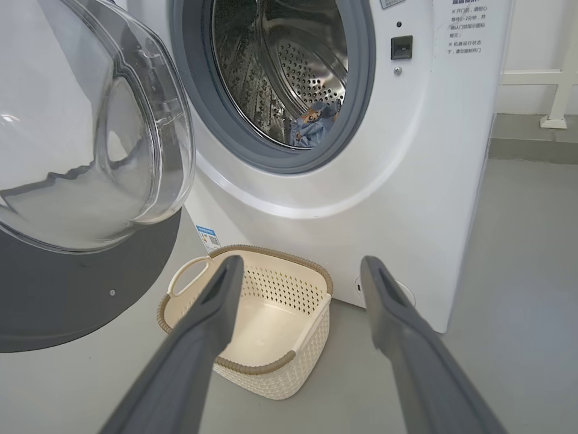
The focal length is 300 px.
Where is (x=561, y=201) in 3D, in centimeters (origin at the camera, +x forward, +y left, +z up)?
(73.8, -70.4, 4.0)

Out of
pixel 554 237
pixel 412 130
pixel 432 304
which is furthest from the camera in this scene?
pixel 554 237

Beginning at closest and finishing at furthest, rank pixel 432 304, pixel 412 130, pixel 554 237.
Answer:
pixel 412 130
pixel 432 304
pixel 554 237

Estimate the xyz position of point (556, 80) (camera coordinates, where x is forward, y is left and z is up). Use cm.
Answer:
(83.5, -79.2, 40.4)

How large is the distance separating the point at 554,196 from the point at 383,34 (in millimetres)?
778

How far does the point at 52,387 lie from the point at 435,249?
2.447ft

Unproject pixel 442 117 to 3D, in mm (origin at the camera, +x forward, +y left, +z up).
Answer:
(297, -156, 101)

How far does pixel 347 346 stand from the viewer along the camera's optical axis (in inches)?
20.13

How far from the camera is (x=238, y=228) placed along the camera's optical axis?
0.61 meters

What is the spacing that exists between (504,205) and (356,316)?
53.1cm

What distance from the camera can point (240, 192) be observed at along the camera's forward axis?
1.812 ft

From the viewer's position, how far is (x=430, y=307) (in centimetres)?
45.8

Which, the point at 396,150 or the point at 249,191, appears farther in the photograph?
the point at 249,191

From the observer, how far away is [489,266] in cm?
60.2

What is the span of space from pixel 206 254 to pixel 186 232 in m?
0.15

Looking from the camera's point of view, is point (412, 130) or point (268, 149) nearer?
point (412, 130)

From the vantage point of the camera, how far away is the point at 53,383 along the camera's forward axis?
58.1 cm

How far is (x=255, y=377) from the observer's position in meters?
0.37

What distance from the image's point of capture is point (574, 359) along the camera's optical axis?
0.42m

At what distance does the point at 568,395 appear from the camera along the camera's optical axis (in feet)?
1.25

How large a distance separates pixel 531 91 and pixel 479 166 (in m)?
0.92

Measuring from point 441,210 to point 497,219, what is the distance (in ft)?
1.62
